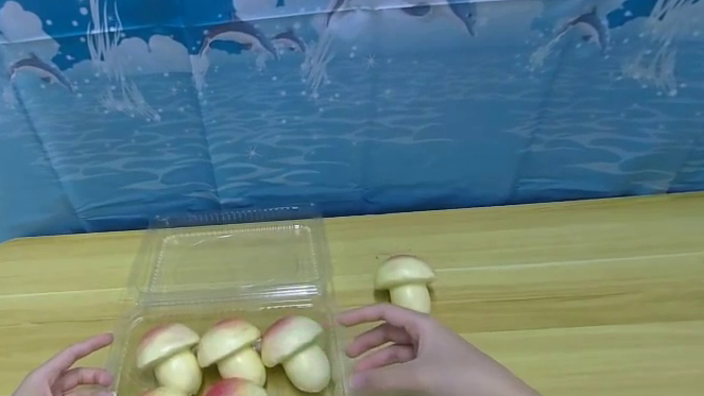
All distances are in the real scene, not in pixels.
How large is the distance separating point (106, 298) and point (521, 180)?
1.802 ft

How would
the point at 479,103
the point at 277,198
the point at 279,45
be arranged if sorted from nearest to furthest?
the point at 279,45
the point at 479,103
the point at 277,198

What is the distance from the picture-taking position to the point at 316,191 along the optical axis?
69.1 cm

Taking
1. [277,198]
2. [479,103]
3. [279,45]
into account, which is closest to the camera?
[279,45]

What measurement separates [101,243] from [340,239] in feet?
1.090

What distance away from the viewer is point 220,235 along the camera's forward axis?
2.127ft

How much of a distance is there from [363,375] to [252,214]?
36.3 centimetres

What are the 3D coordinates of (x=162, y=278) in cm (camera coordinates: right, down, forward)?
(-23.2, 11.1, 60.1)

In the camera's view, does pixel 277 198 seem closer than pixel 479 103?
No

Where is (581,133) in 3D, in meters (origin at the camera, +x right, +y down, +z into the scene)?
(0.271, -0.088, 0.662)

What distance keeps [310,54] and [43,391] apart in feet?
1.451

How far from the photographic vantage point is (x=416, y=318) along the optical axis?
1.395 feet

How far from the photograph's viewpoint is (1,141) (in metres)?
0.539

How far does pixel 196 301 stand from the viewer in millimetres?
573

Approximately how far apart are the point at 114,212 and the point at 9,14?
31.8 centimetres

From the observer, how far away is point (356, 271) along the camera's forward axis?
0.618 meters

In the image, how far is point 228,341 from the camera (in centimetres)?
47.8

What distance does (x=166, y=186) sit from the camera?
663mm

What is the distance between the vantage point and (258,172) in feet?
2.177

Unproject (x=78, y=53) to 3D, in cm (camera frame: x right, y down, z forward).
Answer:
(-29.2, -17.2, 49.3)

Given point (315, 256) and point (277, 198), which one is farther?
point (277, 198)

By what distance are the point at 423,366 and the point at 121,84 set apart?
0.440m
